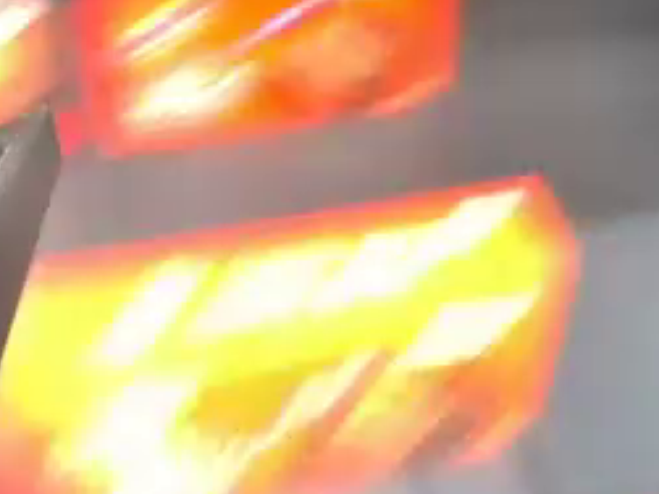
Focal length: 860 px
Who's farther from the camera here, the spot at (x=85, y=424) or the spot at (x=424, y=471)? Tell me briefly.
the spot at (x=424, y=471)
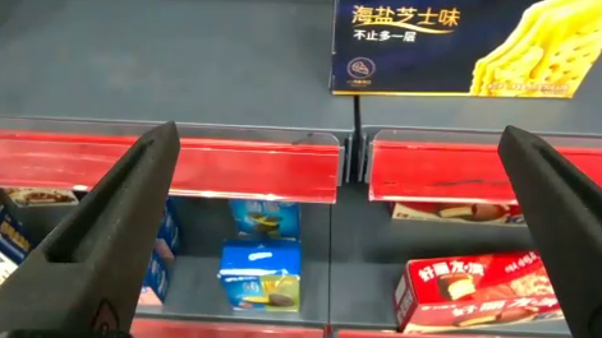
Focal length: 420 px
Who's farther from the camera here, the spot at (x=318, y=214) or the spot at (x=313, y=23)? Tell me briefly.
the spot at (x=318, y=214)
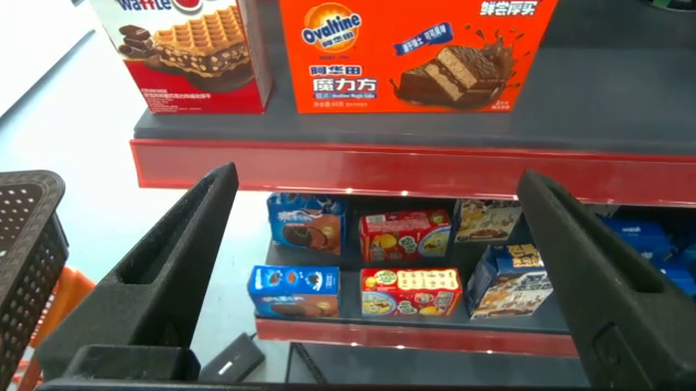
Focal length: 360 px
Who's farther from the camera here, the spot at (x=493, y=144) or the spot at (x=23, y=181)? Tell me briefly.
the spot at (x=23, y=181)
